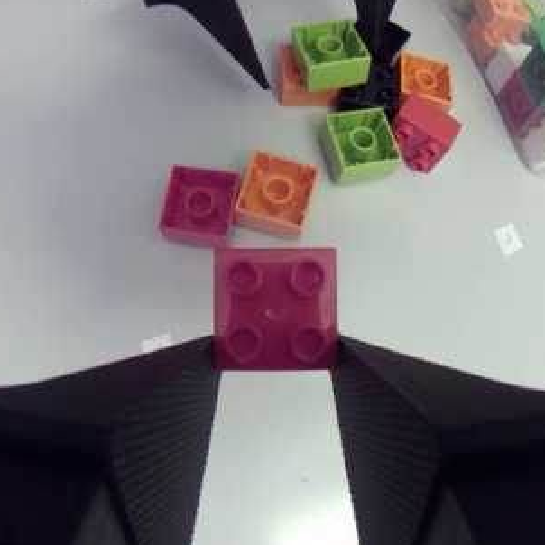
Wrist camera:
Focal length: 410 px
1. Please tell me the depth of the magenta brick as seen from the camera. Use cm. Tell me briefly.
Estimated at 9.8 centimetres.
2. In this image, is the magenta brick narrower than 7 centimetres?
Yep
